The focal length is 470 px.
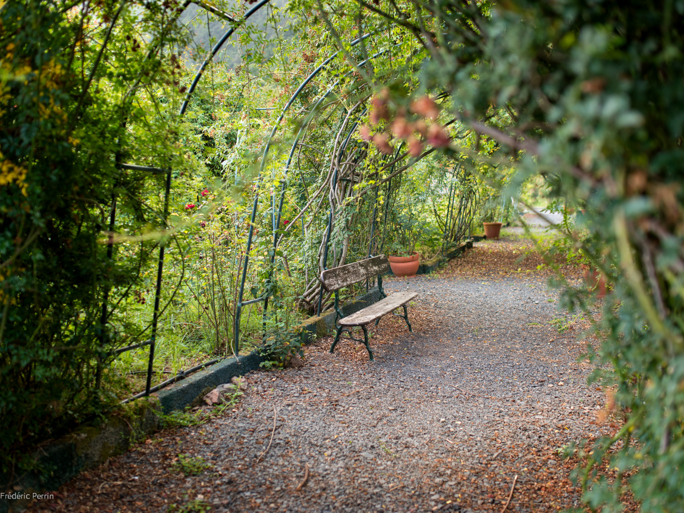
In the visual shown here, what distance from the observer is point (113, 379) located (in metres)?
2.93

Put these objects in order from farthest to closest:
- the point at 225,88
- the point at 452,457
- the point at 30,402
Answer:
1. the point at 225,88
2. the point at 452,457
3. the point at 30,402

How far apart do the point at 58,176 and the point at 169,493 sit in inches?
63.7

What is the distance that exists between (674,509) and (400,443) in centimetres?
194

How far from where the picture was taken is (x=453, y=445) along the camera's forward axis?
9.36 ft

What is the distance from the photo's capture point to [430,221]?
924 cm

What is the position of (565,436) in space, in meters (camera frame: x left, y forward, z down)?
(-1.37, 2.87, 1.11)

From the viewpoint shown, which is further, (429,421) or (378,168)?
(378,168)

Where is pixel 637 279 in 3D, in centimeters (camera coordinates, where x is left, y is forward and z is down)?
(-47, 74, 4)

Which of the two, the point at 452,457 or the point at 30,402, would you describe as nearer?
the point at 30,402

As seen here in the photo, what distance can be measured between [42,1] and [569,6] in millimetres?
2080

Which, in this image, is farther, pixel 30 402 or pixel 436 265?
pixel 436 265

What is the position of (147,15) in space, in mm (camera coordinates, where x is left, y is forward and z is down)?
(939, 2318, -1166)

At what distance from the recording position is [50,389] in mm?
2293

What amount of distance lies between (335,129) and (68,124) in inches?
132

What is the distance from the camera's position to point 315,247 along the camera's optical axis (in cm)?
522

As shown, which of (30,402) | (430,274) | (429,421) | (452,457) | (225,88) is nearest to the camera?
(30,402)

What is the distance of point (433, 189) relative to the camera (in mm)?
9198

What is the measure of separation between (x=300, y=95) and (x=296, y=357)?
3440 millimetres

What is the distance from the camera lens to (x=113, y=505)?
2305 mm

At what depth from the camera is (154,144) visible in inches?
99.7

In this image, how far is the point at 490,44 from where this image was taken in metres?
0.87

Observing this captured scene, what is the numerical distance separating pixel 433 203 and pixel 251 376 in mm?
6322
